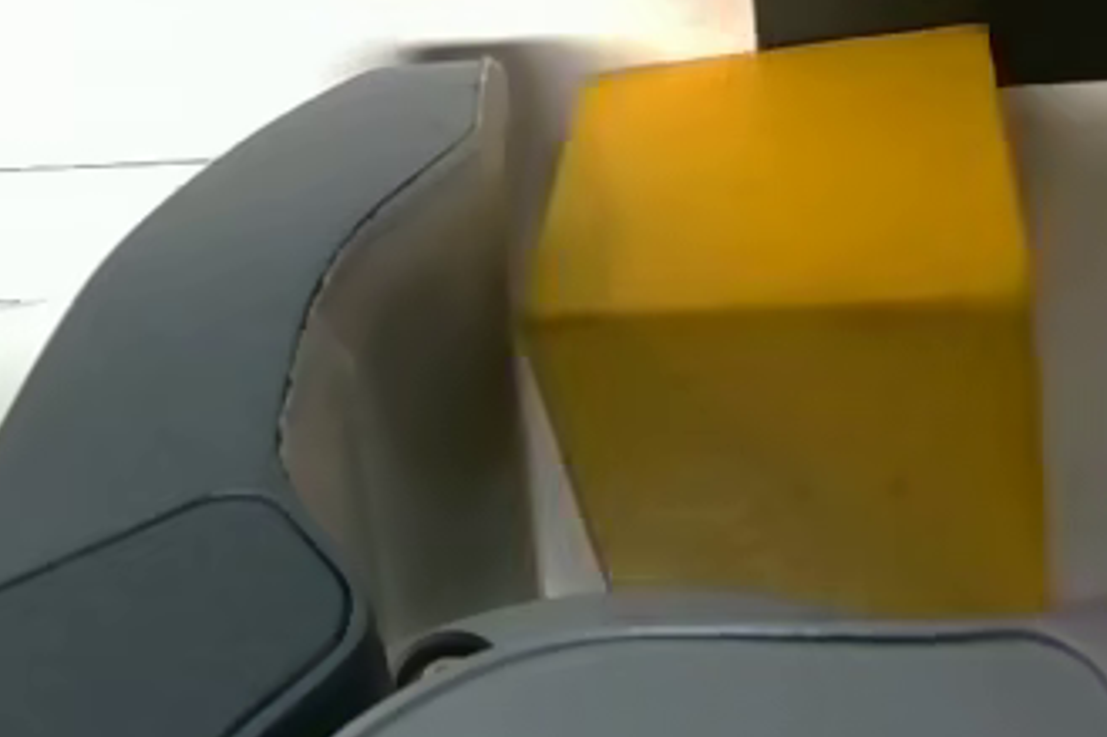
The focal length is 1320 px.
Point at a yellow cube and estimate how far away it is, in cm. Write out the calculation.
Position in the image: (789, 331)
Endpoints: (530, 343), (1030, 317)
Size in the image = √((1030 − 530)² + (343 − 317)²) = 501 px
True size ≈ 4.0 cm
Depth = focal length × true size / size in the image = 1320 × 4.0 / 501 = 10.5 cm
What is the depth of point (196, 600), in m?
0.070
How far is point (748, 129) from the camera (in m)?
0.123
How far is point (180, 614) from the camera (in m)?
0.069
